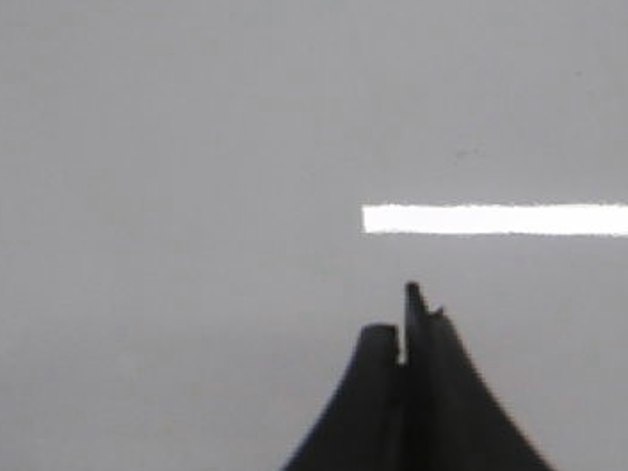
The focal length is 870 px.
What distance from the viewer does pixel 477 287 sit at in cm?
33.0

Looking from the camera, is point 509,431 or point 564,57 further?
point 564,57

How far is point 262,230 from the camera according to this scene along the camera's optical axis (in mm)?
342

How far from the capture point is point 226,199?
34.5cm

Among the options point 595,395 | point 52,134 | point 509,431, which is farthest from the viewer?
point 52,134

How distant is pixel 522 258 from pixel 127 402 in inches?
6.21

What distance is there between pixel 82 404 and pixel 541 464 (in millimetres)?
292

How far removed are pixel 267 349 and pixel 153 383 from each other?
1.75 inches

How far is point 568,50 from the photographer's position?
0.33 metres

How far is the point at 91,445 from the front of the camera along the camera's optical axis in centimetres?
34.7

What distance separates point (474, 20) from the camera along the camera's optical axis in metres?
0.34

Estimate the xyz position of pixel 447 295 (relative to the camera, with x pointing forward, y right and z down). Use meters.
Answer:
(0.331, 0.050, 0.023)

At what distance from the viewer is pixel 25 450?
0.35 meters

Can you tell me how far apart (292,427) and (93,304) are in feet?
0.29

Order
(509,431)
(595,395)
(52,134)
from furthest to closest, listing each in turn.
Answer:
(52,134)
(595,395)
(509,431)

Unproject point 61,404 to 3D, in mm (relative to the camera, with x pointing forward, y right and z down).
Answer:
(349, -94, 62)

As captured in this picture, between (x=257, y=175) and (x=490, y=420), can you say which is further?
(x=257, y=175)

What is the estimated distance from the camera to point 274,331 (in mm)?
340

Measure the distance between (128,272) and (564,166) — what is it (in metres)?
0.17

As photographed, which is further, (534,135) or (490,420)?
(534,135)

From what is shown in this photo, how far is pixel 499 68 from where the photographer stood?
332 mm

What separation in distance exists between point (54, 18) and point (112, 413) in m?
0.16

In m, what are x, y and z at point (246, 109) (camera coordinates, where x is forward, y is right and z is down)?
(0.346, -0.027, -0.050)
